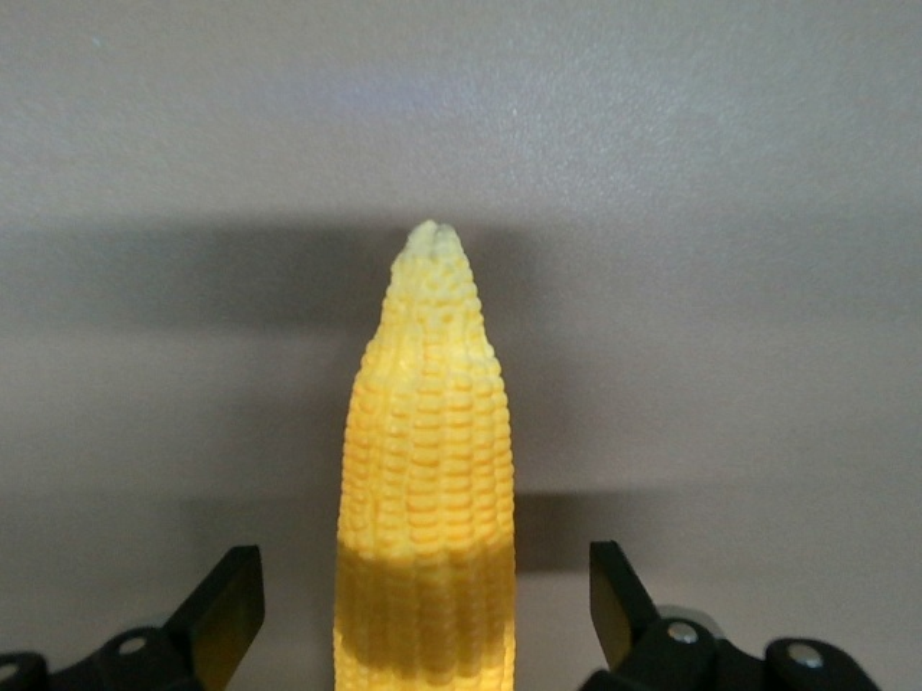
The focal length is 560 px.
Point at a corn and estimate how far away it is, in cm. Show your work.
Pixel: (424, 619)
Edge pixels: (345, 456), (510, 456)
Size in pixels = 510 - 345 = 165 px
Actual size ≈ 3.9 cm
Distance from the camera = focal length · actual size / size in pixels = 560 · 3.9 / 165 = 13.2 cm
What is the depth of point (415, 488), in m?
0.122
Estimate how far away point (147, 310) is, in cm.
15.1
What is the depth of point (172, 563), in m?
0.171
